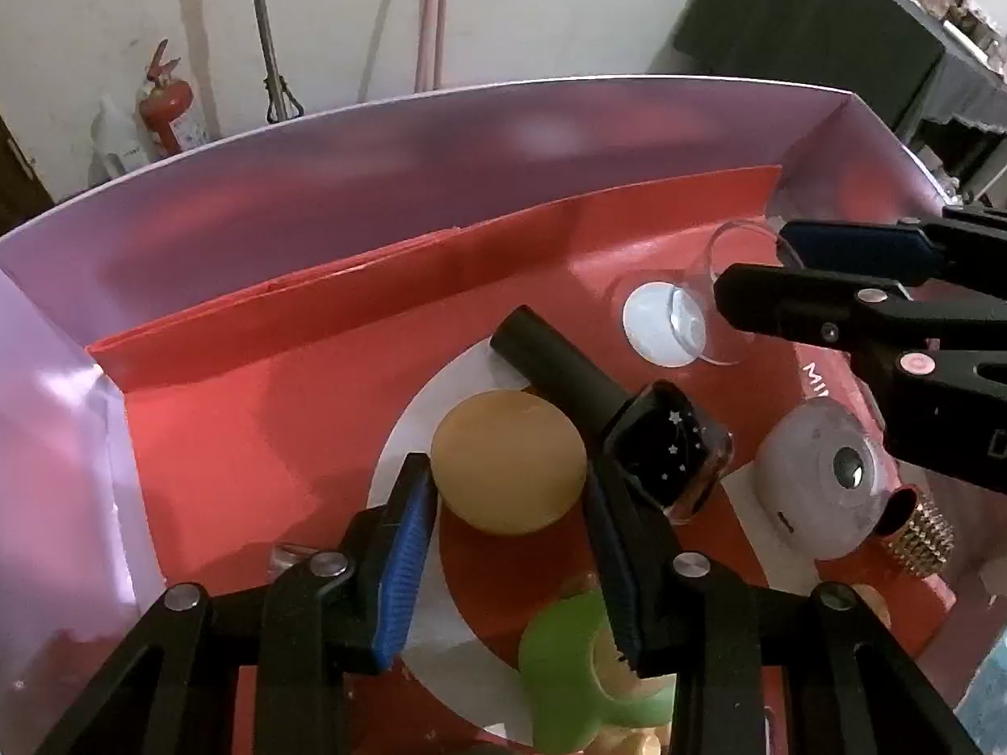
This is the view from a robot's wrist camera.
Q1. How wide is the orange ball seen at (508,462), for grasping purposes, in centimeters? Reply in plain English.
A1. The span of the orange ball seen at (508,462) from edge to edge is 3.7 cm.

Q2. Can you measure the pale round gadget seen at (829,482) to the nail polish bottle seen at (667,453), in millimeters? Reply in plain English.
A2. Taking depth into account, the pale round gadget seen at (829,482) and the nail polish bottle seen at (667,453) are 56 mm apart.

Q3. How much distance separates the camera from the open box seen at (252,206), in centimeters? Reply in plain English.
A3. Along the camera's viewing axis, the open box seen at (252,206) is 10.9 cm out.

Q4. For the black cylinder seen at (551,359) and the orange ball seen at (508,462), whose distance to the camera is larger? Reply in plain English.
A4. When the black cylinder seen at (551,359) and the orange ball seen at (508,462) are compared by camera distance, the farther is the black cylinder.

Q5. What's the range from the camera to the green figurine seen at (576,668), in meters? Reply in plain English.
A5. The green figurine seen at (576,668) lies at roughly 0.087 m from the camera.

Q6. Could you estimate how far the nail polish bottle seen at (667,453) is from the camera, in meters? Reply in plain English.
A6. Measured from the camera, the nail polish bottle seen at (667,453) is 0.127 m away.

